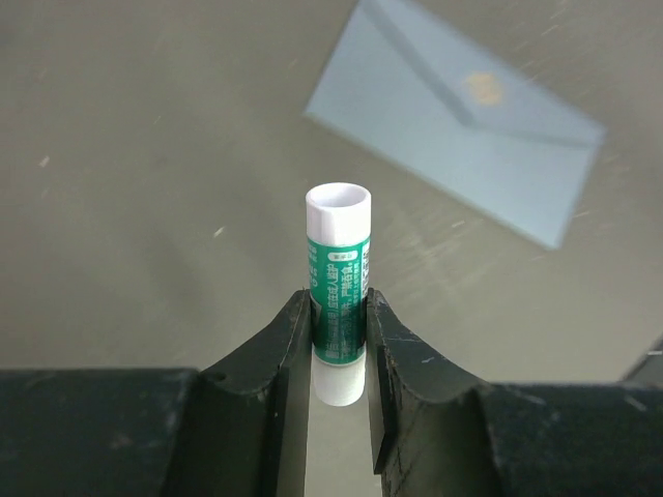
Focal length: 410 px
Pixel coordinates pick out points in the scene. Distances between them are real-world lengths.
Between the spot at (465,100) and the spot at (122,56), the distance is 233 mm.
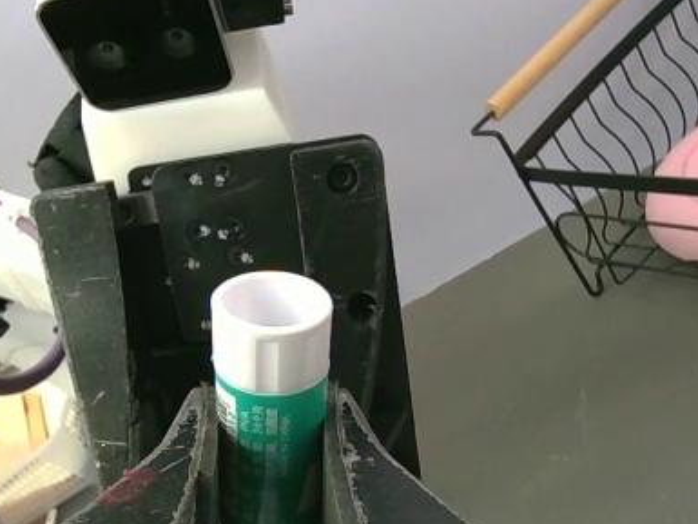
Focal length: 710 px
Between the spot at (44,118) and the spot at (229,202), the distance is 612 mm.
